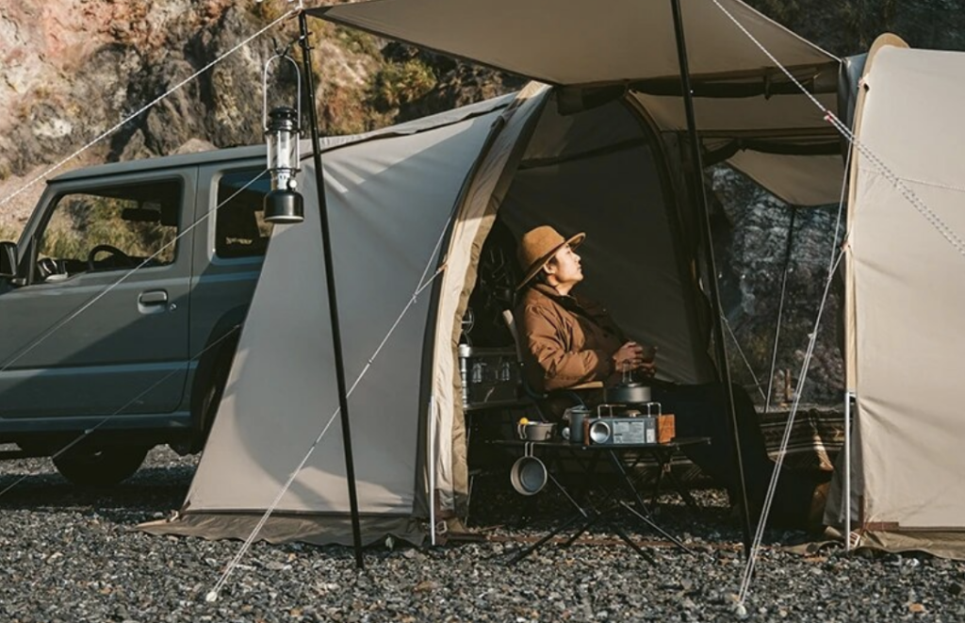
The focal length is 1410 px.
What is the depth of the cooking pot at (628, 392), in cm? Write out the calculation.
Edge pixels: (604, 394), (651, 392)
Actual span: about 20.0 cm
Apparent span = sqrt((651 - 604)^2 + (394 - 392)^2) = 47 px
Depth = focal length * actual span / apparent span = 1410 * 20.0 / 47 = 600.0 cm
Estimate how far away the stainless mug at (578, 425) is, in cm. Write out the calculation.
Edge pixels: (578, 406), (572, 443)
Actual span: about 16.1 cm
Apparent span = sqrt((578 - 572)^2 + (443 - 406)^2) = 37 px
Depth = focal length * actual span / apparent span = 1410 * 16.1 / 37 = 613.5 cm
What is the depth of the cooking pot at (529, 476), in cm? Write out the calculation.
Edge pixels: (529, 455), (529, 496)
Actual span: about 17.8 cm
Apparent span = 496 - 455 = 41 px
Depth = focal length * actual span / apparent span = 1410 * 17.8 / 41 = 612.1 cm
